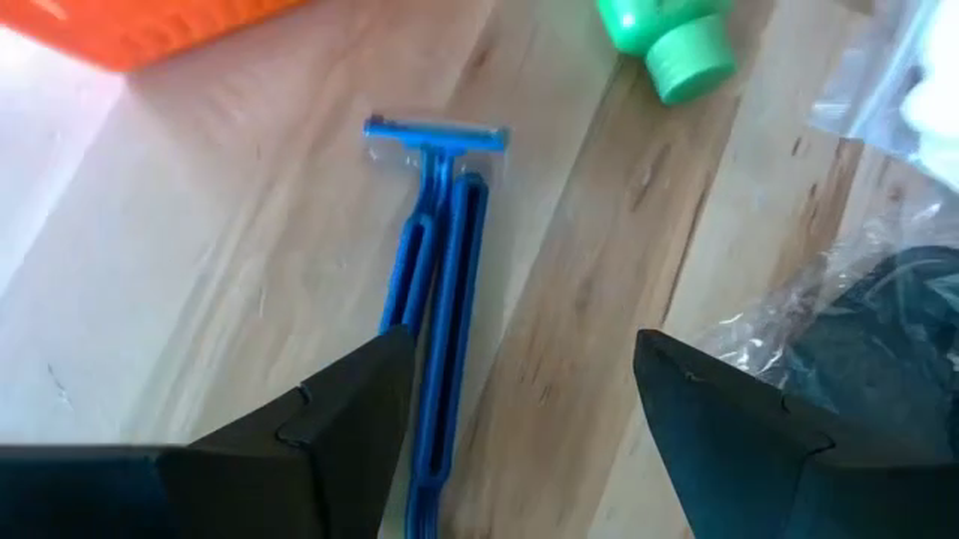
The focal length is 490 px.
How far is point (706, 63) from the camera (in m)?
0.136
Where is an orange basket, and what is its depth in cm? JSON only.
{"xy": [122, 35], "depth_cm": 12.6}
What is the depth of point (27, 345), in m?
0.131
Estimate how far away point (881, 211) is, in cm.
15.5
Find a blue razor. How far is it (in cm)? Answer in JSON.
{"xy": [441, 238], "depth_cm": 13.8}
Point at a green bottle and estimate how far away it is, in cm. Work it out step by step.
Location: (664, 30)
Edge pixels: (621, 52), (731, 52)
Size in pixels = 731 - 621 = 110 px
Real size: about 3.1 cm
Depth = focal length * real size / size in pixels = 490 * 3.1 / 110 = 13.8 cm
